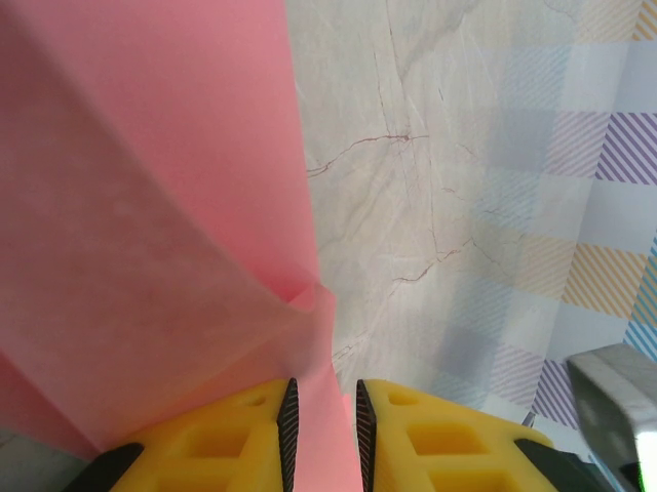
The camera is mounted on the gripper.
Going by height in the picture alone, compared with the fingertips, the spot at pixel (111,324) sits higher.
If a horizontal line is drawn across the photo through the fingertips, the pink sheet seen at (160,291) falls above it.
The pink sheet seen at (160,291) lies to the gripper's left.
